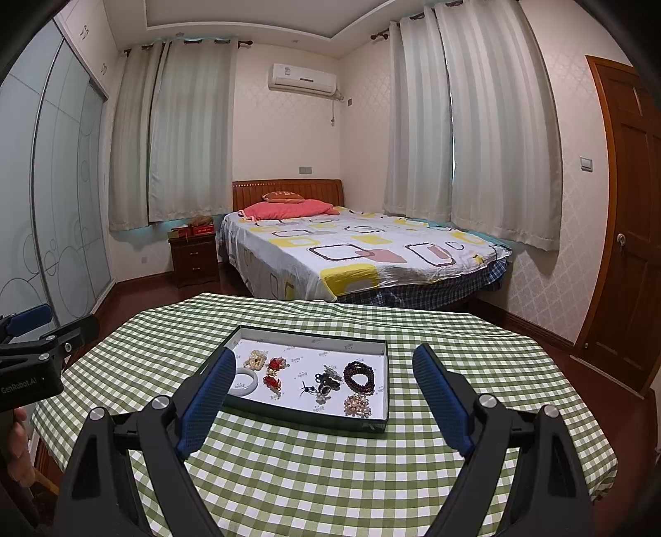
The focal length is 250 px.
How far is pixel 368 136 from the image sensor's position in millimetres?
2417

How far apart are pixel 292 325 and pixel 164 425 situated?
55.8cm

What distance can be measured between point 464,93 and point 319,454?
217.3 centimetres

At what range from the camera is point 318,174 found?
9.510ft

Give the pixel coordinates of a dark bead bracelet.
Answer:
(359, 374)

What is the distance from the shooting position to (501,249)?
4.421 feet

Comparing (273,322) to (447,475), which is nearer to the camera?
(447,475)

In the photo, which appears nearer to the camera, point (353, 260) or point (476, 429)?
point (476, 429)

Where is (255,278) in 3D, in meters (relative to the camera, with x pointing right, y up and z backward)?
(-0.381, 0.027, -1.427)

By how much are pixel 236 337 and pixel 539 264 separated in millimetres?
1748

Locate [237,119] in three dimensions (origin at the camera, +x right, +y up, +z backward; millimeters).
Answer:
(-909, 1769, -2201)

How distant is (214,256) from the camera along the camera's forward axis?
2.218m

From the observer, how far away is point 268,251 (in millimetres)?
1188

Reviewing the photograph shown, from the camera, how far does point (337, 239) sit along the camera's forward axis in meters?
1.266

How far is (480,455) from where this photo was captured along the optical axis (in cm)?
4.9

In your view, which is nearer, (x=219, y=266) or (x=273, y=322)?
(x=273, y=322)

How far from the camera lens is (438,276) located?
103.8 cm

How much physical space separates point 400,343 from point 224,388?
1.618 feet
